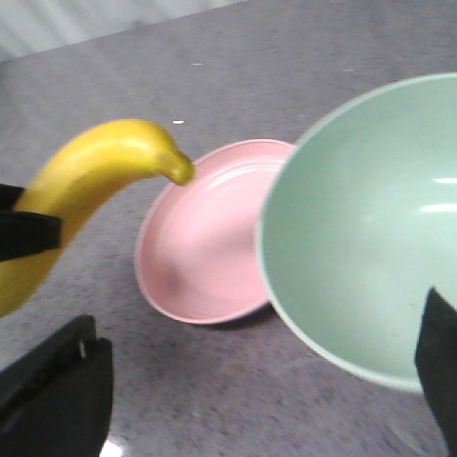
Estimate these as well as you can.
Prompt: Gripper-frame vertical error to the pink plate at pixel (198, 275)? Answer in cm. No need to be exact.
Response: 13 cm down

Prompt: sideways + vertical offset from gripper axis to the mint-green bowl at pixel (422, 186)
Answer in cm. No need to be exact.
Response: 12 cm to the right / 3 cm down

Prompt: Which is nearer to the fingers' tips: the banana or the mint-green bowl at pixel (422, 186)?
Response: the banana

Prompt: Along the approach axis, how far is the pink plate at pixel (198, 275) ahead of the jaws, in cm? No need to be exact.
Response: 28 cm

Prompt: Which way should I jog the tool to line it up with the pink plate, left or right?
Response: left

